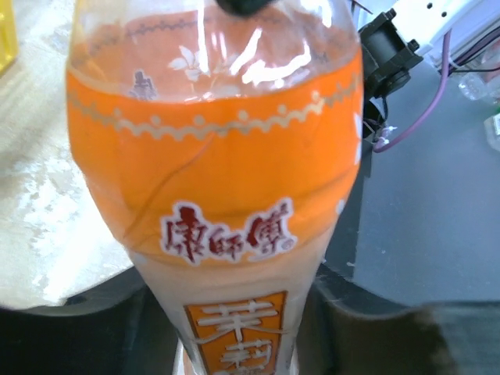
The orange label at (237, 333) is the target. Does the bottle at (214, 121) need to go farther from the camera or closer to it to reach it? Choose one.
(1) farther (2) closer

1

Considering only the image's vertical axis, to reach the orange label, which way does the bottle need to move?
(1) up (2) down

2

